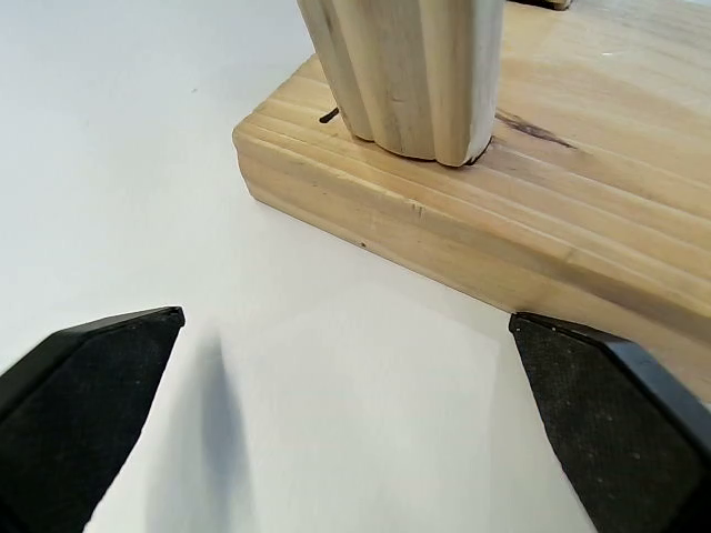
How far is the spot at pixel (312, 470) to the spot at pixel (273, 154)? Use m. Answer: 0.098 m
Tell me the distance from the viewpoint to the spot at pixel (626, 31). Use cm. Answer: 13.1 cm
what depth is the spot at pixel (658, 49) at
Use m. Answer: 0.124 m
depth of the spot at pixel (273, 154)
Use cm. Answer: 11.4 cm
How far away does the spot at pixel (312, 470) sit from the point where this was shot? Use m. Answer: 0.091 m
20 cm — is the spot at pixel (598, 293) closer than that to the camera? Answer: yes
